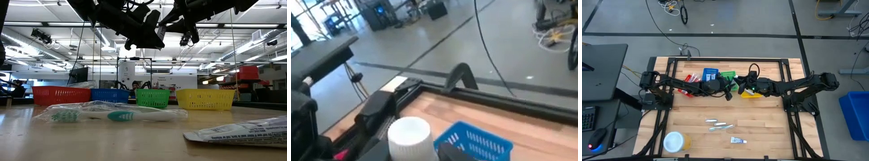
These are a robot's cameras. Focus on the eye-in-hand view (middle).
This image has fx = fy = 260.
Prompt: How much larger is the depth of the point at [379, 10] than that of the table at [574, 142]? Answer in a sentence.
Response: The front-to-back separation from the table at [574, 142] back to the point at [379, 10] is 447 cm.

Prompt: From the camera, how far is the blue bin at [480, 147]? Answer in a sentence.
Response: The estimated depth of the blue bin at [480, 147] from the camera is 42 cm.

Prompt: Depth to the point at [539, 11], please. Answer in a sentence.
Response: In camera coordinates, the point at [539, 11] has a depth of 277 cm.

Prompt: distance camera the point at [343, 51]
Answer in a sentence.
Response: The distance from the camera to the point at [343, 51] is 93 cm.

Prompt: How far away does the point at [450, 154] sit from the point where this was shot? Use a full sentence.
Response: The distance from the camera to the point at [450, 154] comes out to 9 cm.

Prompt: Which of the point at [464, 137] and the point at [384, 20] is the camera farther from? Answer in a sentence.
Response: Of the point at [464, 137] and the point at [384, 20], the camera is farther from the point at [384, 20].

